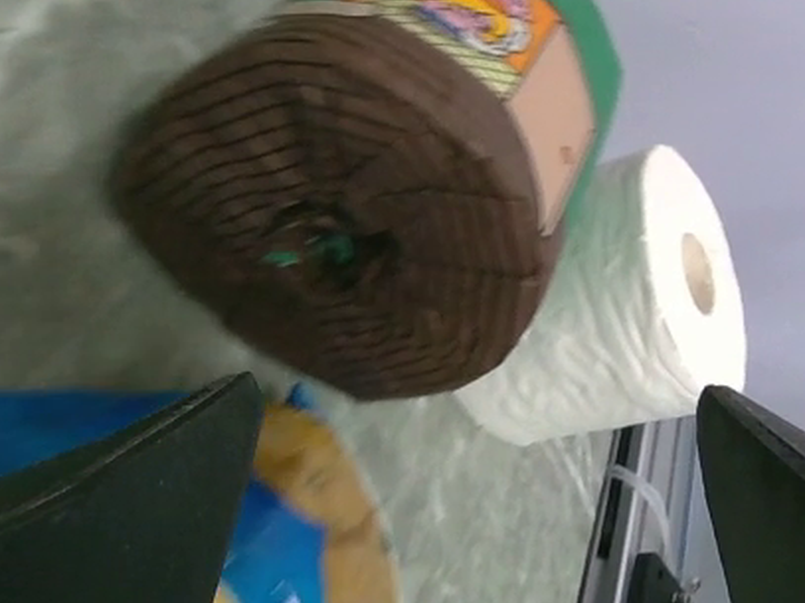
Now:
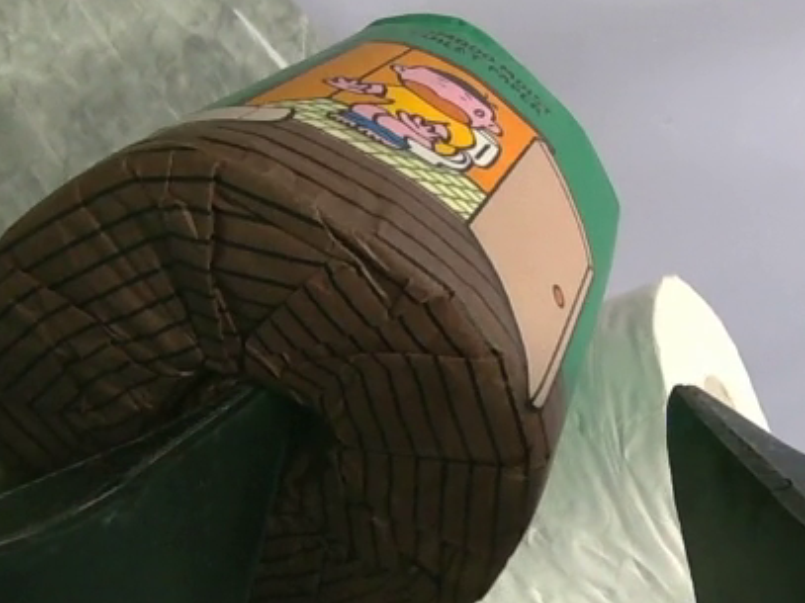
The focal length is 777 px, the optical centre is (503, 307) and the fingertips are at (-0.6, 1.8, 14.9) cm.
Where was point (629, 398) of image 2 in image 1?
[615, 231]
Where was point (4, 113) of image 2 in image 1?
out of view
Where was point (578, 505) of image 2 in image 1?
[564, 313]
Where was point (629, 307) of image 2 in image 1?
[624, 166]
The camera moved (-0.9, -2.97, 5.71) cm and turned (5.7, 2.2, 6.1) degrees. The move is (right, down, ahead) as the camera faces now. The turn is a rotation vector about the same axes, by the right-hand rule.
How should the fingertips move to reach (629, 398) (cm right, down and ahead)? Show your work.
In image 1: (615, 231)
Lens distortion: small
With the camera's turn undone = (615, 231) rotated by (-5.7, -2.2, -6.1) degrees = (580, 299)
Shift in y = 299 − 398 = -99 px
Pixels from centre = 299 − 307 = -8 px
Depth = (focal length × move down − pixels from centre × move ahead) / shift = (777 × (-2.97) − (-8) × 5.71) / (-99) = (-2307.69 − (-45.68)) / (-99) = -2262.01 / (-99) = 22.8 cm
Right of the camera = (x − centre x) × depth / focal length = (629 − 503) × 22.8 / 777 = 3.7 cm
Down from the camera = (y − centre y) × depth / focal length = (398 − 307) × 22.8 / 777 = 2.7 cm
From the fingertips = (right, down, depth) − fingertips = (3.7, 2.7, 22.8) − (-0.6, 1.8, 14.9) = (4.3, 0.9, 7.9) cm
Between the fingers? no
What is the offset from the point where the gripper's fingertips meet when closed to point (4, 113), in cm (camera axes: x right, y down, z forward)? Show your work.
In image 1: out of view, so can't triangulate
Depth by eye ≈ 19.1 cm
Right of the camera = (x − centre x) × depth / focal length = (4 − 503) × 19.1 / 777 = -12.3 cm
Down from the camera = (y − centre y) × depth / focal length = (113 − 307) × 19.1 / 777 = -4.8 cm
From the fingertips = (right, down, depth) − fingertips = (-12.3, -4.8, 19.1) − (-0.6, 1.8, 14.9) = (-11.7, -6.6, 4.2) cm
Between the fingers? no
